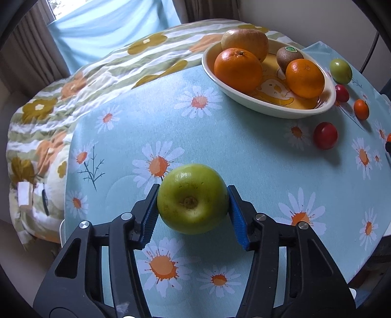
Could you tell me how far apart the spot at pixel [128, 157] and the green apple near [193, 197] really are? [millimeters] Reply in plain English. The 3D distance between the spot at pixel [128, 157] and the green apple near [193, 197] comes to 111 mm.
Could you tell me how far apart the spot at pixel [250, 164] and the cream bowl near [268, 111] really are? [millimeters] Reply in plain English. The 3D distance between the spot at pixel [250, 164] and the cream bowl near [268, 111] comes to 56 mm.
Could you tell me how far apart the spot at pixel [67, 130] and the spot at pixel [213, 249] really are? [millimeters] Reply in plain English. The 3D distance between the spot at pixel [67, 130] and the spot at pixel [213, 249] comes to 784 mm.
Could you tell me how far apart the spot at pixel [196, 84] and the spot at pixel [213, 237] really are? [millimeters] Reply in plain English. The 3D distance between the spot at pixel [196, 84] and the spot at pixel [213, 237] comes to 196 mm.
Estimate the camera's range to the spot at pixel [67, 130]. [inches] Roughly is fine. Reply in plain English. The distance between the lens and the spot at pixel [67, 130] is 21 in.
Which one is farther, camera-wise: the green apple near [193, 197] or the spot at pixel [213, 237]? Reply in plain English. Between the green apple near [193, 197] and the spot at pixel [213, 237], the one lying at greater depth is the spot at pixel [213, 237].
